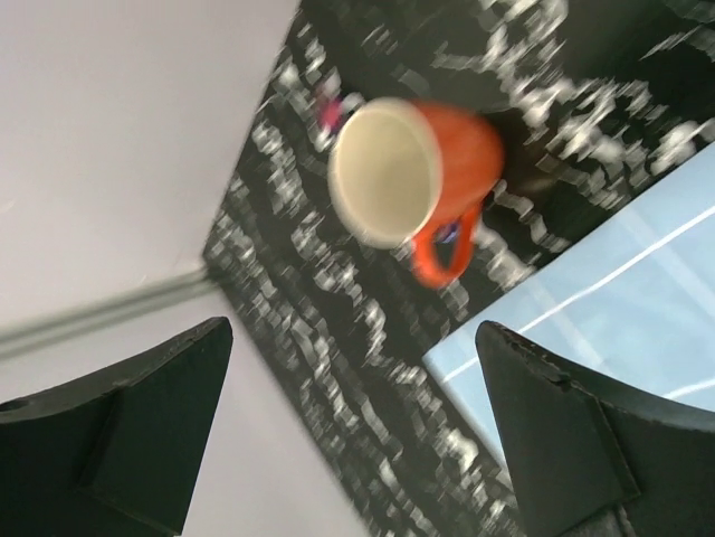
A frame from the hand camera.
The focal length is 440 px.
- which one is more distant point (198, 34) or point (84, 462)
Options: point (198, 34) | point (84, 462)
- point (198, 34)
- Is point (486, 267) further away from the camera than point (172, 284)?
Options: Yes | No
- No
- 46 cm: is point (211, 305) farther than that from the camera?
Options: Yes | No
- Yes
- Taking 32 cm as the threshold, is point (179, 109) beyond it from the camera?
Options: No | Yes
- Yes
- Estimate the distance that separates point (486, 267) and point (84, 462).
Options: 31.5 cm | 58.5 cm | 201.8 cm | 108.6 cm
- 31.5 cm
